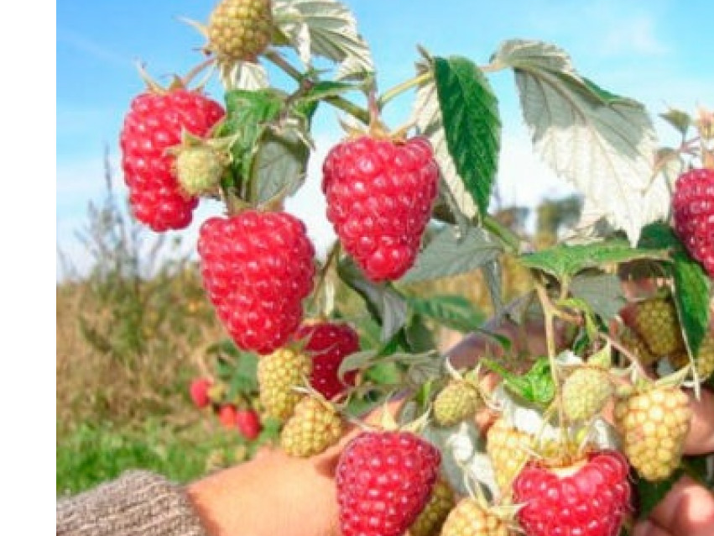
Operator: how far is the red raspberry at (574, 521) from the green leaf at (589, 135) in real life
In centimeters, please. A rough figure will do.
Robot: About 10 cm apart.
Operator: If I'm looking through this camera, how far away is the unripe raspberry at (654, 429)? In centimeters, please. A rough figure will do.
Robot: I'd estimate 36 cm.
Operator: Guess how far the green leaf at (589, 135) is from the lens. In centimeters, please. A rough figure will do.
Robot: That's 38 cm.
